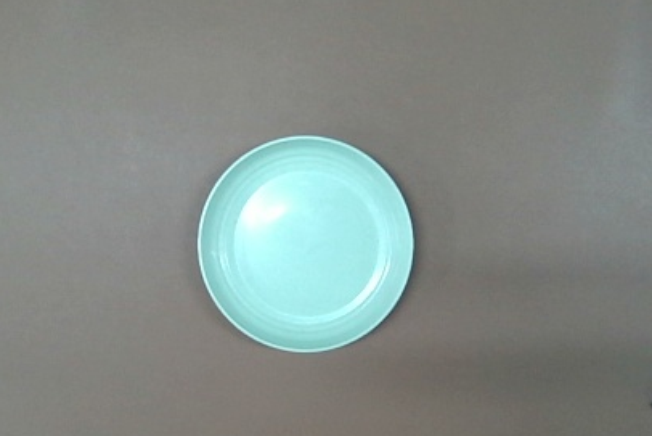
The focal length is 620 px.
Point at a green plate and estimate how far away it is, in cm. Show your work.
Position in the image: (304, 224)
Edges: (305, 137), (305, 351)
Span in the image = 351 - 137 = 214 px
True span: about 19.8 cm
Distance from the camera = focal length * true span / span in the image = 620 * 19.8 / 214 = 57.4 cm
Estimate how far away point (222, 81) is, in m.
0.586
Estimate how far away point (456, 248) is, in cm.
59.5
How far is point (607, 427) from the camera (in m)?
0.609
